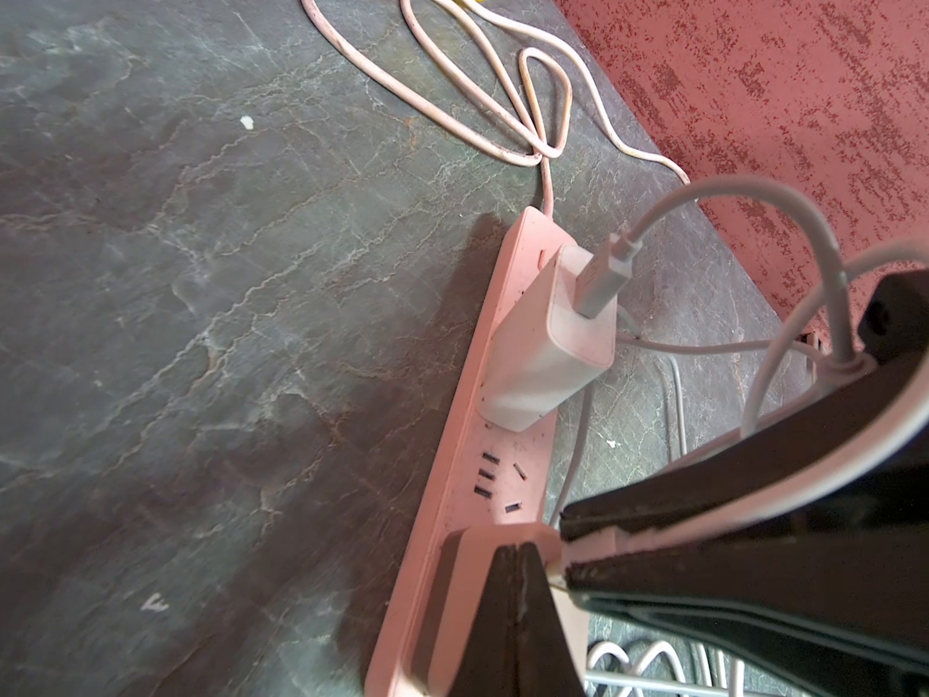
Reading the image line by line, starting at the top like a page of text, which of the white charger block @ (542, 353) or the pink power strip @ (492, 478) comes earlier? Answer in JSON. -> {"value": "the white charger block"}
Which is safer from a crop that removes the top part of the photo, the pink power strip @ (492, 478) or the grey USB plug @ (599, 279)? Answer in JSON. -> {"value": "the pink power strip"}
